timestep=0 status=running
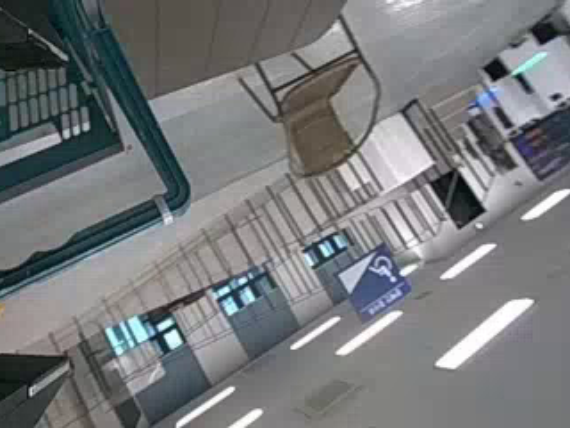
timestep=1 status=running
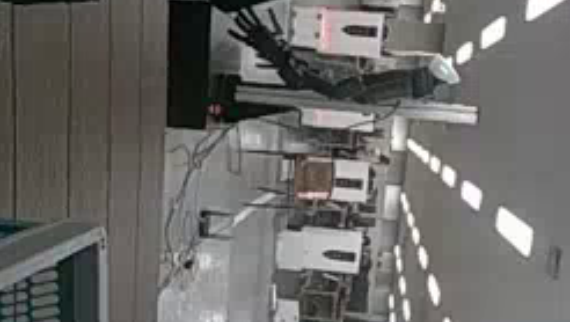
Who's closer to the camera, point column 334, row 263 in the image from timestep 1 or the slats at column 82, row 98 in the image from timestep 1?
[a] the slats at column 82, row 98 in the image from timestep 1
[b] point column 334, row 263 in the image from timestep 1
a
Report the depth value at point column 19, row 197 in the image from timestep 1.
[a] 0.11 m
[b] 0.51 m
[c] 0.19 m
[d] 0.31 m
b
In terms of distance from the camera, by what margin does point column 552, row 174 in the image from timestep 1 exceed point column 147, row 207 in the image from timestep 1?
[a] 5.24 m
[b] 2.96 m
b
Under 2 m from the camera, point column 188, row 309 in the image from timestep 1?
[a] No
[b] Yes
a
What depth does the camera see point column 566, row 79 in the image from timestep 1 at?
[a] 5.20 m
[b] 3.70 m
b
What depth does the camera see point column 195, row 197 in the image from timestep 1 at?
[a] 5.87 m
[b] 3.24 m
b
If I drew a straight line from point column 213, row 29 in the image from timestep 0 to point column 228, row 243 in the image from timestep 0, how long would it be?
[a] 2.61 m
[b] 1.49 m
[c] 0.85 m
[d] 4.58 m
d
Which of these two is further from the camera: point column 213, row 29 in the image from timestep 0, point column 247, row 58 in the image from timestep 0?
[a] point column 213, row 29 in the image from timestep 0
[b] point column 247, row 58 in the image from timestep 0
b
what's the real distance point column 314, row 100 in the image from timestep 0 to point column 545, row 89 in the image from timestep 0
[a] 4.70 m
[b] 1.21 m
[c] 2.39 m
a
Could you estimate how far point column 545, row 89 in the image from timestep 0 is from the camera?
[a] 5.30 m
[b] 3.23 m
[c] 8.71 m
a
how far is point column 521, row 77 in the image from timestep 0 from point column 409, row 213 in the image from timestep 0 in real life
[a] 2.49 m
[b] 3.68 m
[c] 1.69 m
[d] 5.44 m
a
